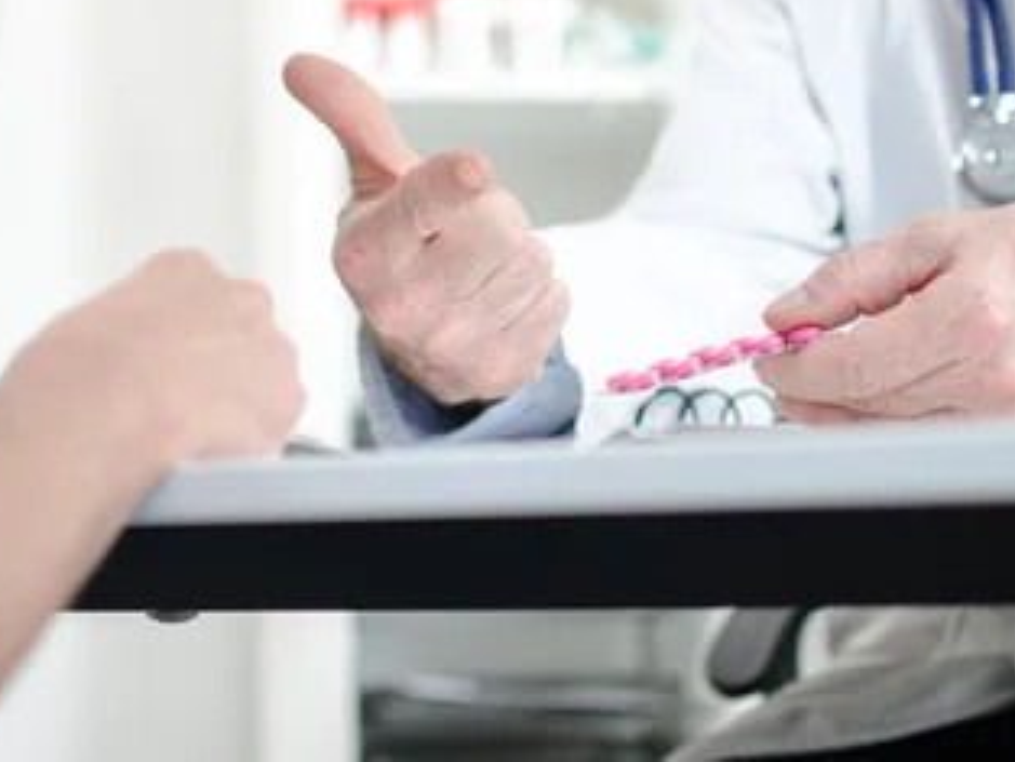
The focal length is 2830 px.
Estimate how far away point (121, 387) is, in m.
0.706
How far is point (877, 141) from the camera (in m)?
1.322
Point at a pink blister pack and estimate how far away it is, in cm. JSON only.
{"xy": [708, 361], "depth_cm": 97.7}
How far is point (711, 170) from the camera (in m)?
1.325
